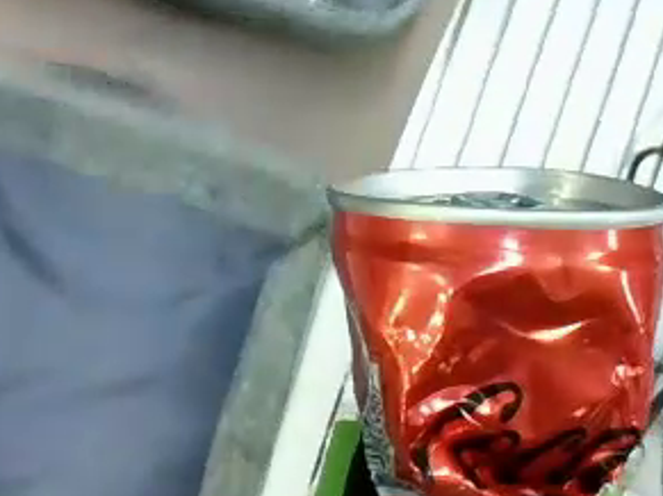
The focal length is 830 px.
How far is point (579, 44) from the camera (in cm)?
56.9
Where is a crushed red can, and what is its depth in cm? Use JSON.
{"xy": [502, 287], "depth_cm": 10.5}
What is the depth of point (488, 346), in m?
0.108
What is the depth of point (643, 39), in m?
0.579
